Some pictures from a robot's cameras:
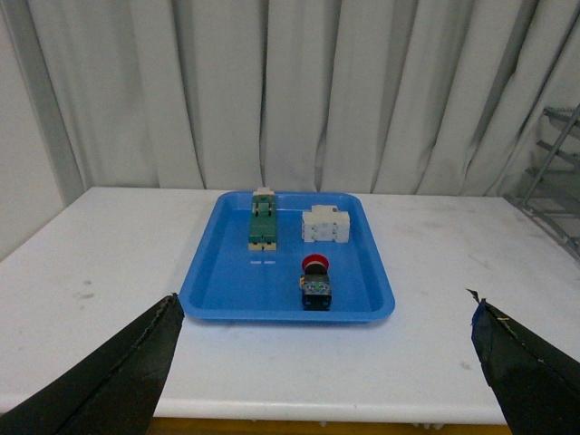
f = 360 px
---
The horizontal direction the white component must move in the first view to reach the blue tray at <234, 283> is left.
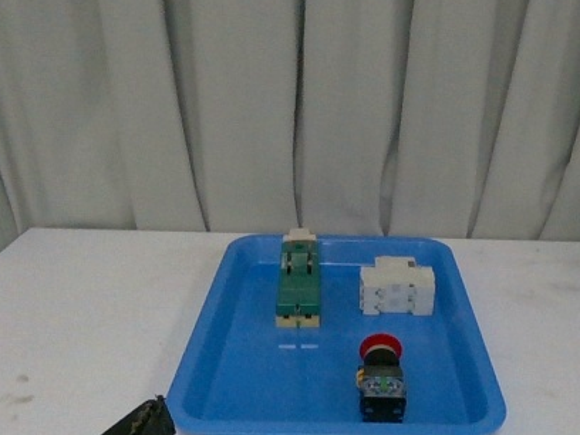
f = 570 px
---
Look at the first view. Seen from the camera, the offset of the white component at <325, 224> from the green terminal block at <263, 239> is 9.7 cm to the right, 2.4 cm up and 2.2 cm forward.
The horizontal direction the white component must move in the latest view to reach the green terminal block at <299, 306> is left.
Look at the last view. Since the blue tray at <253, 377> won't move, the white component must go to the left in the image to meet it.
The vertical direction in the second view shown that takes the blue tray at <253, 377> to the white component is up.
